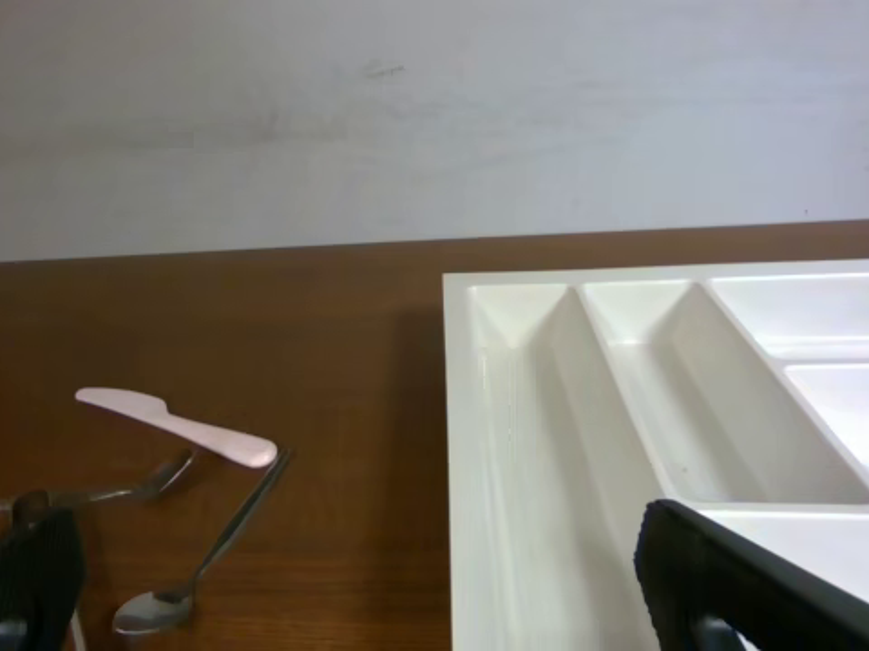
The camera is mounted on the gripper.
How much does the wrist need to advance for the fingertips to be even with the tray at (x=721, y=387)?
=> 22.8 centimeters
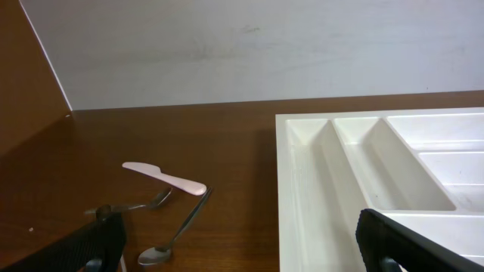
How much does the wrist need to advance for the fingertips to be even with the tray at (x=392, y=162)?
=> 22.8 centimeters
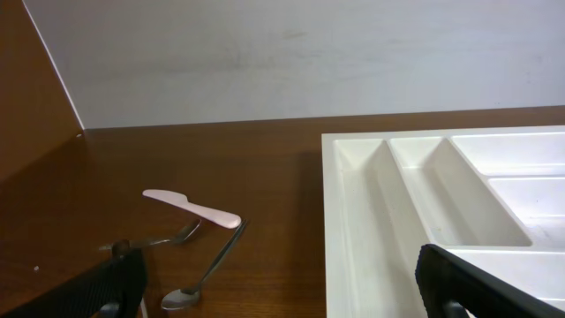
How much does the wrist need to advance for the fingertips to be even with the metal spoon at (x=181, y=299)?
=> 11.1 centimeters
